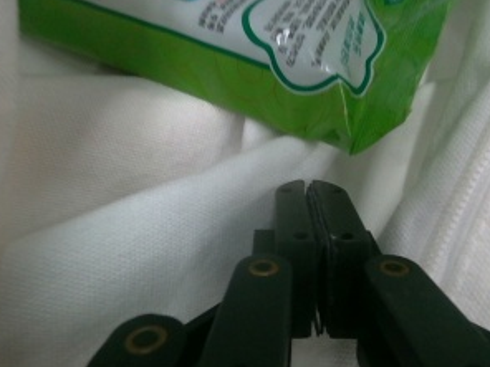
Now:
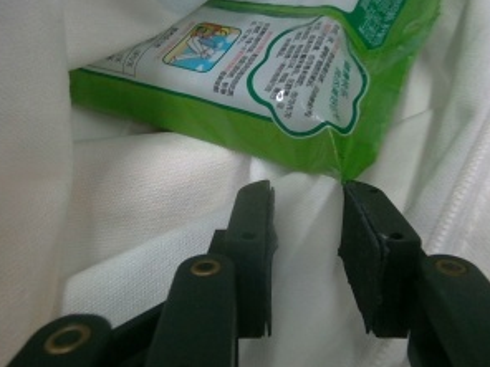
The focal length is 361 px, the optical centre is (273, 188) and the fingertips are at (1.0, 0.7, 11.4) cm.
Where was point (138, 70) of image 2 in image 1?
out of view
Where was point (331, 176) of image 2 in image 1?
[335, 144]
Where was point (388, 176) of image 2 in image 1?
[396, 149]
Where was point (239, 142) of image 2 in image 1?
[223, 95]
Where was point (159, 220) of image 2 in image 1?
[129, 181]
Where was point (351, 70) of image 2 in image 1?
[366, 24]
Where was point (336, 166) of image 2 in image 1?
[345, 131]
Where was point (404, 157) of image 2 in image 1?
[410, 129]
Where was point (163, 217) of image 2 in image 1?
[133, 178]
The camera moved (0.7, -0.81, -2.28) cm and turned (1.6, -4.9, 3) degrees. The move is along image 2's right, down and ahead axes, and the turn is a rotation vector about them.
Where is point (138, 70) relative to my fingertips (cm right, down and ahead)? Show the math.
Same point in image 1: out of view, so can't triangulate
Depth ≈ 13.0 cm
Right of the camera = (x - centre x) * depth / focal length = (138 - 273) * 13.0 / 361 = -4.9 cm
Down from the camera = (y - centre y) * depth / focal length = (70 - 188) * 13.0 / 361 = -4.2 cm
Offset = (right, down, depth) - fingertips = (-4.9, -4.2, 13.0) - (1.0, 0.7, 11.4) = (-5.9, -4.9, 1.6) cm
Between the fingers? no
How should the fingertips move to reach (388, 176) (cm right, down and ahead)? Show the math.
Same point in image 1: (396, 149)
Lens distortion: small
With the camera's turn undone = (396, 149) rotated by (-1.6, 4.9, -3) degrees = (429, 151)
Disparity in x = 429 - 388 = 41 px
Pixels from centre = 429 - 273 = 156 px
Depth = (focal length * move right - pixels from centre * move ahead) / disparity = (361 * 0.7 - 156 * (-2.28)) / 41 = (252.7 - (-355.68)) / 41 = 608.38 / 41 = 14.8 cm
Right of the camera = (x - centre x) * depth / focal length = (388 - 273) * 14.8 / 361 = 4.7 cm
Down from the camera = (y - centre y) * depth / focal length = (176 - 188) * 14.8 / 361 = -0.5 cm
Offset = (right, down, depth) - fingertips = (4.7, -0.5, 14.8) - (1.0, 0.7, 11.4) = (3.7, -1.2, 3.4) cm
Between the fingers? no
